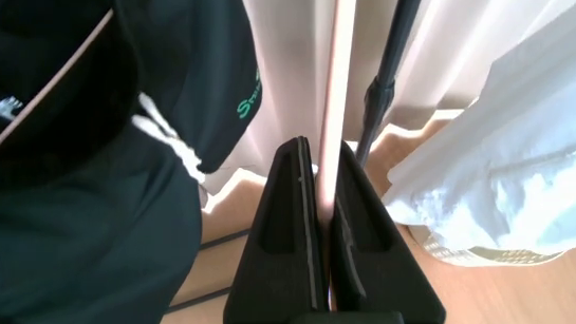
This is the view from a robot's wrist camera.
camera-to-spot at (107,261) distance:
0.39 m.
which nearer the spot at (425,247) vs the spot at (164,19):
The spot at (164,19).
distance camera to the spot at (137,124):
0.29 m.
